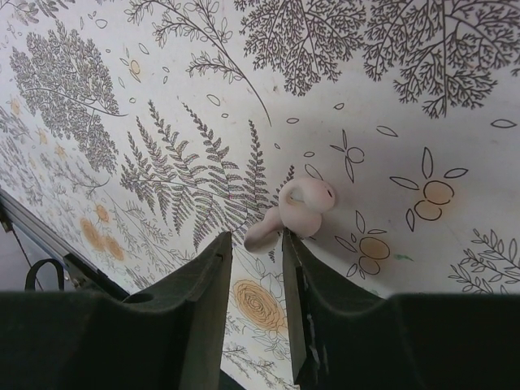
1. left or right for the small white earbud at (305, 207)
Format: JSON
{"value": "right"}
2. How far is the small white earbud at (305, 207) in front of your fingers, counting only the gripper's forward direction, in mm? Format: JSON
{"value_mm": 5}
